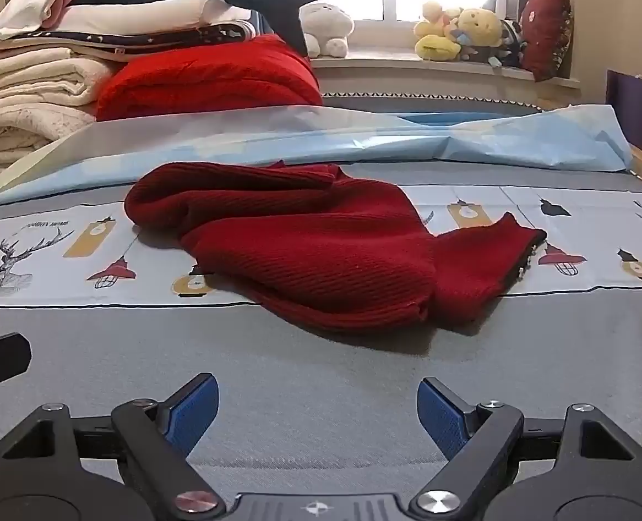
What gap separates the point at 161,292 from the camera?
0.48m

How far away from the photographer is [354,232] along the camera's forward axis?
0.51 meters

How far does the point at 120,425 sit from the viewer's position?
0.08m

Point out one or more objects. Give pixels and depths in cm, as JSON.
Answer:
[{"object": "light blue sheet", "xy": [322, 142], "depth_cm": 86.7}, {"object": "red quilt", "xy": [212, 76], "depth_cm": 86.9}]

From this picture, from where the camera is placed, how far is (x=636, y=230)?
0.56 metres

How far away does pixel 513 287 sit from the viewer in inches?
17.94

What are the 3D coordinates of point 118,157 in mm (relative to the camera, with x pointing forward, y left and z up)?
(897, 488, 256)

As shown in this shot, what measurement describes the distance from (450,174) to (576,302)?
402 millimetres

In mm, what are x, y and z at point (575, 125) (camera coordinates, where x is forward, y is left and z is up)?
(841, -623, 342)

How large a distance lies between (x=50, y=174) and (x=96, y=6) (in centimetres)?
52.9

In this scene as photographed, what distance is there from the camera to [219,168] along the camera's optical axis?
556 millimetres

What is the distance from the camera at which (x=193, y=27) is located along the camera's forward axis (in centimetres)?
91.3

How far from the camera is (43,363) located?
378 millimetres

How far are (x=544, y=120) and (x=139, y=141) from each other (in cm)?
99.0

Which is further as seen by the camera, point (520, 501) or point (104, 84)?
point (104, 84)

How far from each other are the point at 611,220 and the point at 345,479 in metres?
0.63

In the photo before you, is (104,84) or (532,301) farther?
(104,84)
